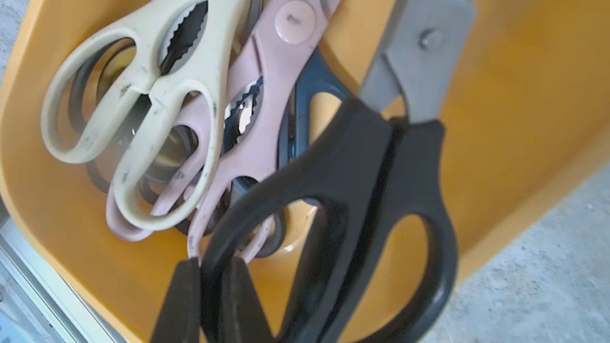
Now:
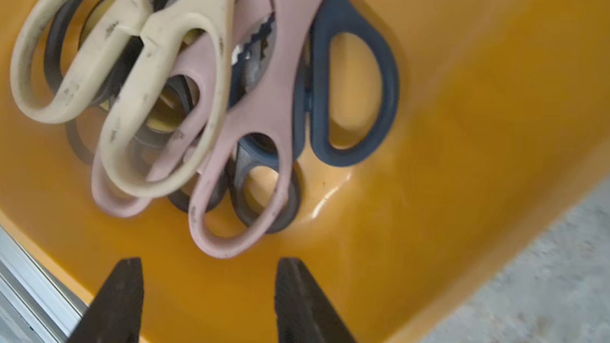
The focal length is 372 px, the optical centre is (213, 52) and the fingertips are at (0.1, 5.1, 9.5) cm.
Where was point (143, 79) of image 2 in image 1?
[150, 132]
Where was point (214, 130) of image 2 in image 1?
[209, 177]
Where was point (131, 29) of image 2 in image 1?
[141, 90]
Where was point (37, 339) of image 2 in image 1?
[56, 336]
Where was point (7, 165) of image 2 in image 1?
[37, 195]
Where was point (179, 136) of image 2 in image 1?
[181, 176]
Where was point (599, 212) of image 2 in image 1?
[543, 257]
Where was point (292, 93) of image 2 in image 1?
[276, 144]
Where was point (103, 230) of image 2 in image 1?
[115, 251]
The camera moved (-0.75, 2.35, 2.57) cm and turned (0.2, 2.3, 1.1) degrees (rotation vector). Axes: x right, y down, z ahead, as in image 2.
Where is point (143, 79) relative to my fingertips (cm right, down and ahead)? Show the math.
Match in image 1: (150, 132)
Lens distortion: small, but non-square pixels can throw off triangulation
Depth ≈ 13.2 cm
Right of the camera = (x − centre x) × depth ÷ focal length = (143 − 213) × 13.2 ÷ 372 = -2.5 cm
Down from the camera = (y − centre y) × depth ÷ focal length = (79 − 52) × 13.2 ÷ 372 = 1.0 cm
From the fingertips = (right, down, depth) − fingertips = (-2.5, 1.0, 13.2) − (0.1, 5.1, 9.5) = (-2.6, -4.1, 3.7) cm
Would the fingertips close on that exact spot? no
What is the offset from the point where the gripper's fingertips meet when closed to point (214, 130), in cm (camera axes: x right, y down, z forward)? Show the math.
Match in image 1: (209, 177)
Lens distortion: small, but non-square pixels can throw off triangulation
Depth ≈ 13.2 cm
Right of the camera ≈ 0.0 cm
Down from the camera ≈ 2.6 cm
From the fingertips = (right, down, depth) − fingertips = (0.0, 2.6, 13.2) − (0.1, 5.1, 9.5) = (-0.1, -2.5, 3.7) cm
Would the fingertips close on that exact spot? no
